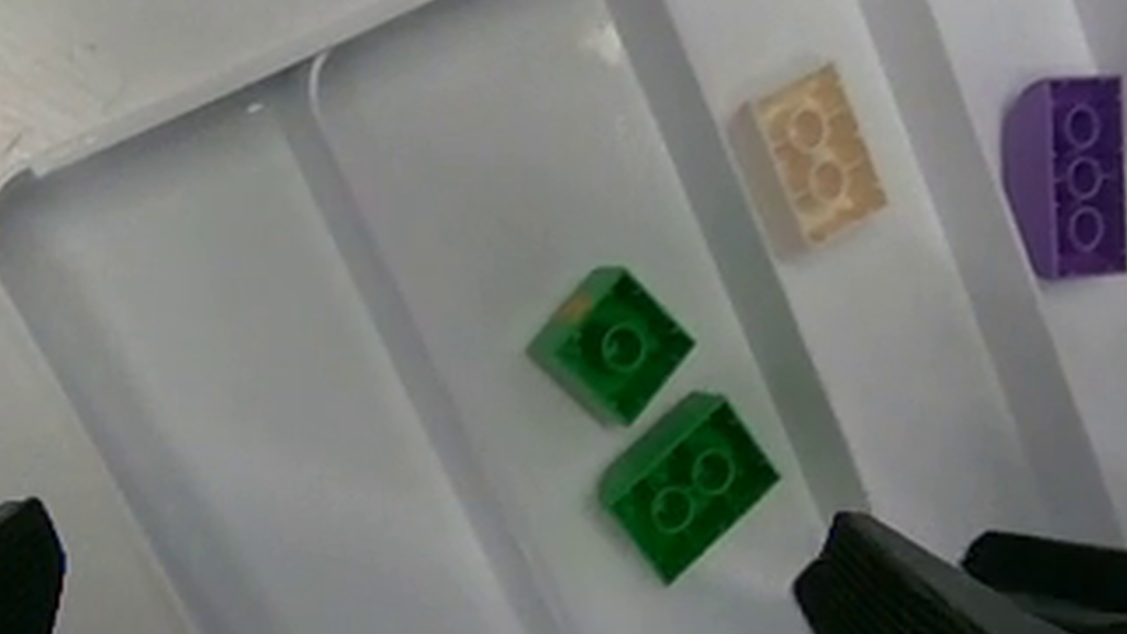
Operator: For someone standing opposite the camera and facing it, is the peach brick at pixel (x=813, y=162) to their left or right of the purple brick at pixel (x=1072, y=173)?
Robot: Right
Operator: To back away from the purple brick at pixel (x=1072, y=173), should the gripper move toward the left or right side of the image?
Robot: Left
